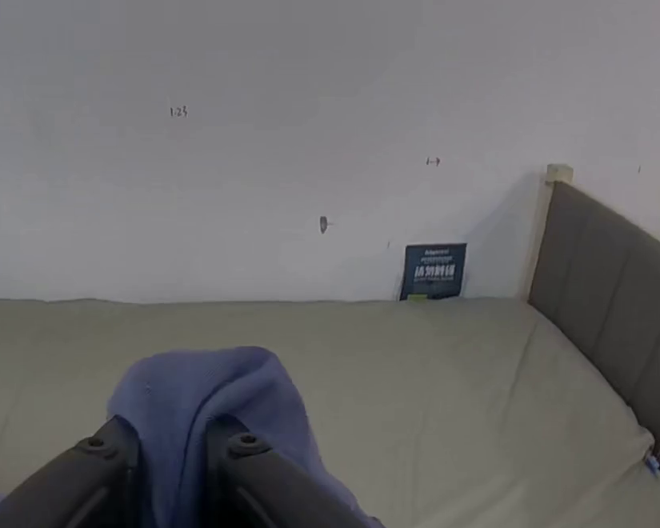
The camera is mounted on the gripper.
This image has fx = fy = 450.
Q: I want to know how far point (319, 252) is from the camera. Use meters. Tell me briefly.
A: Maybe 1.153 metres.
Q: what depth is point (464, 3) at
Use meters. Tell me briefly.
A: 0.953 metres, roughly.
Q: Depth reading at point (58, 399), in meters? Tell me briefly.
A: 0.706 metres.
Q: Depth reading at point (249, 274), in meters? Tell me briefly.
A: It's roughly 1.146 metres from the lens.
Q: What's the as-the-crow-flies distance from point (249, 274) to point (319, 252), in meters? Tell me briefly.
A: 0.187 metres or so.
